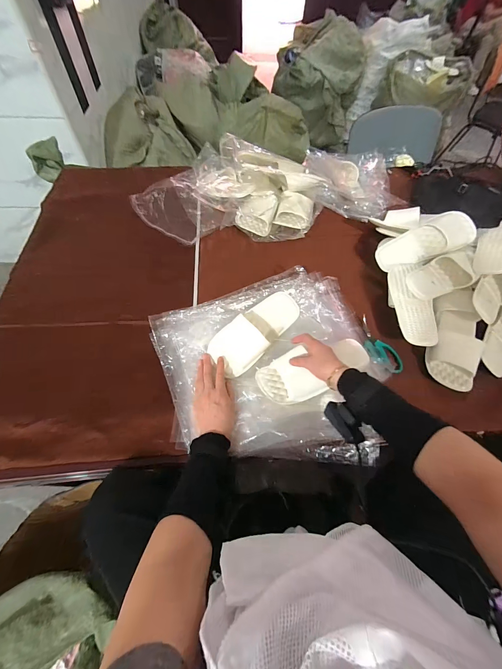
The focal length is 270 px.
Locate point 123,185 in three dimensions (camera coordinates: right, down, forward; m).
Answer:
(-0.430, -0.503, 0.912)

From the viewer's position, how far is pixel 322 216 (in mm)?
846

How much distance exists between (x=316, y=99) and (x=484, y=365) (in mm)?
2434

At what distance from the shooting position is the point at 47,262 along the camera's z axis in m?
0.665

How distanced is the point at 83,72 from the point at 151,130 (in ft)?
1.166

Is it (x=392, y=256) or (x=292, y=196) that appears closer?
(x=392, y=256)

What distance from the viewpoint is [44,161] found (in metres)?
1.005

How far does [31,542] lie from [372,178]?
1.546 m

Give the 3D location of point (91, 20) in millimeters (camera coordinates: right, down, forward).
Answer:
(-825, -1631, 1406)

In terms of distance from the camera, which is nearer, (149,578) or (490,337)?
(149,578)

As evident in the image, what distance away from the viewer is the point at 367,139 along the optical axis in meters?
1.432

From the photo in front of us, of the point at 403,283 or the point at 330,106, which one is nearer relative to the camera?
the point at 403,283

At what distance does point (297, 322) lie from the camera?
626 millimetres

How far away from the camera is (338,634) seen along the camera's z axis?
0.131m

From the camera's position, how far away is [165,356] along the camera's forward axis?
568mm

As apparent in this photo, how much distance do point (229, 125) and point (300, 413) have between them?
4.828ft

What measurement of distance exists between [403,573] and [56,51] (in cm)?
177.9

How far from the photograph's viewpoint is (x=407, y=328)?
0.616 meters

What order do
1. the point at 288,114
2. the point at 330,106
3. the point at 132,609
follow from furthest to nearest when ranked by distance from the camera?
the point at 330,106
the point at 288,114
the point at 132,609

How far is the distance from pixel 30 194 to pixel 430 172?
6.590 feet

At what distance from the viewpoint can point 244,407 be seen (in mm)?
530

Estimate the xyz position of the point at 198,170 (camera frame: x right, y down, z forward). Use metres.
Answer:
(-0.175, -0.551, 0.907)

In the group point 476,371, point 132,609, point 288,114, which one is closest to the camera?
point 132,609
